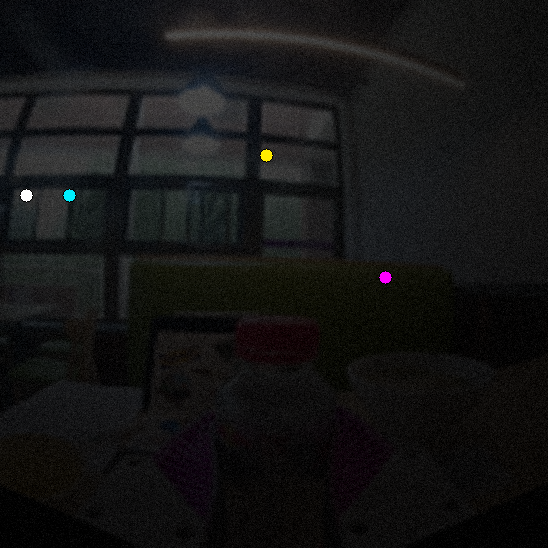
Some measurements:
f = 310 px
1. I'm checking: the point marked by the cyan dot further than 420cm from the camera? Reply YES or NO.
NO
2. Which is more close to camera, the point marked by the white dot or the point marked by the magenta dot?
the point marked by the magenta dot
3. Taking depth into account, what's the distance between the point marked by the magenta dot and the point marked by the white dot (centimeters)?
approx. 304cm
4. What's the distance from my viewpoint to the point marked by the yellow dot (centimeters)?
approx. 287cm
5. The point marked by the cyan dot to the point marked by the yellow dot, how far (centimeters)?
approx. 191cm
